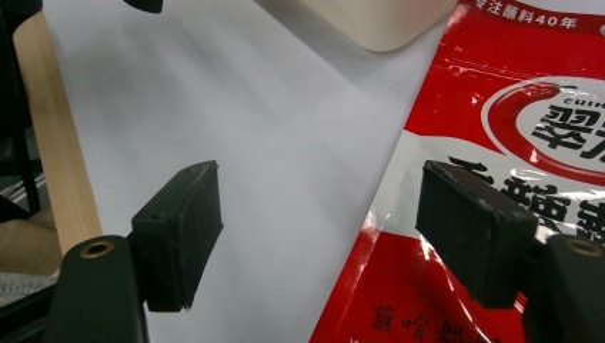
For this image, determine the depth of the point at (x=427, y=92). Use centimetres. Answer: 17.9 centimeters
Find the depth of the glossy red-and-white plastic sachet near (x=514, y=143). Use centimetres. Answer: 15.2 centimeters
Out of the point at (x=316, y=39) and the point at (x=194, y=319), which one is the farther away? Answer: the point at (x=316, y=39)
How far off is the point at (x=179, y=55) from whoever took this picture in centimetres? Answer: 25.9 centimeters
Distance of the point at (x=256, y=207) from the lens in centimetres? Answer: 17.4 centimeters
